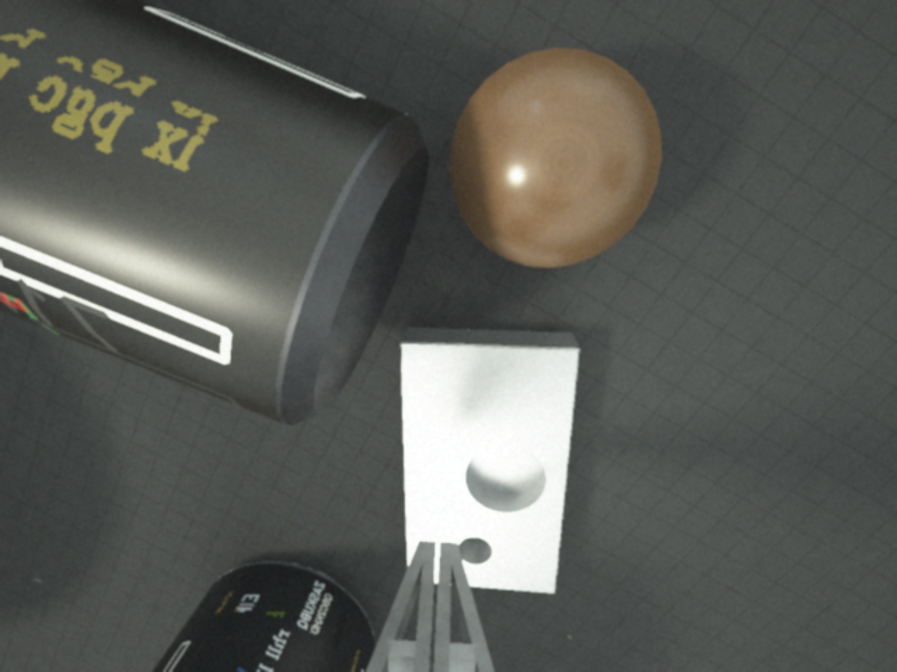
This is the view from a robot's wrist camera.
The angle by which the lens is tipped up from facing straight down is 20 deg.
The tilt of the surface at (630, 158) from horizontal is 35 deg.
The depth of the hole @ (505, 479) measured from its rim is 0.009 meters.
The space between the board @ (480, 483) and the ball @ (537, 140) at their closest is 0.023 meters.
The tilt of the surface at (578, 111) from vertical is 67 deg.
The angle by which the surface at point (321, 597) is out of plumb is 0 deg.
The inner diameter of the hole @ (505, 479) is 0.023 meters.
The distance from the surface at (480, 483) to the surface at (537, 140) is 0.104 meters.
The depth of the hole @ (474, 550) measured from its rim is 0.009 meters.
